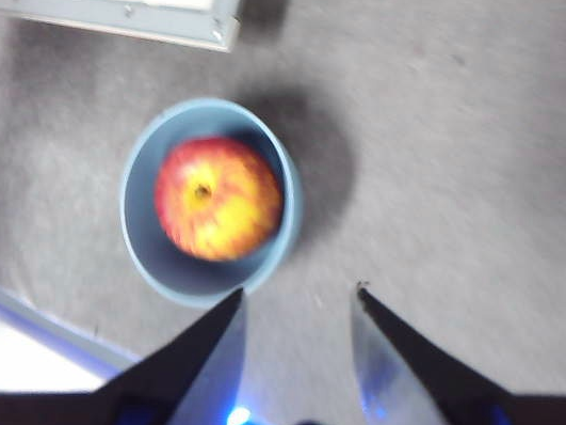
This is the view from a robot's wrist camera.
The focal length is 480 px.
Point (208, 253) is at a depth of 28 cm.
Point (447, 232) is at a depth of 28 cm.
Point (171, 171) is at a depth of 29 cm.
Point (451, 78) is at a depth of 28 cm.
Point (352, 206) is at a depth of 31 cm.
